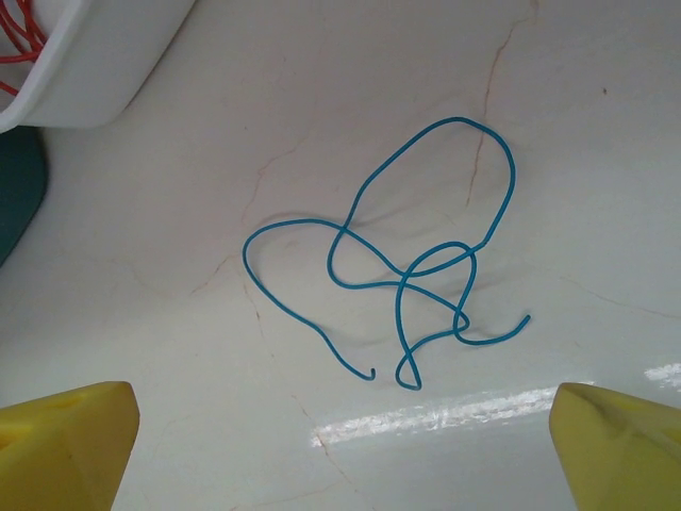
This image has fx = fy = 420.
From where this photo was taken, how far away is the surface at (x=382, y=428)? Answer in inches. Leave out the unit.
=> 8.2
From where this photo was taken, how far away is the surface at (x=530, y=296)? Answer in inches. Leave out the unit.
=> 6.9
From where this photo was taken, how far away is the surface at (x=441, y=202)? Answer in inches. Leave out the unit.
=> 7.2
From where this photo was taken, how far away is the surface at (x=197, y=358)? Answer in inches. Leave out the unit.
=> 9.6
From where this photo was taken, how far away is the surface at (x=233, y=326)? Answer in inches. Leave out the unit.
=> 9.2
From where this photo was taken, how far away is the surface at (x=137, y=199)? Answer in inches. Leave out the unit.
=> 9.6
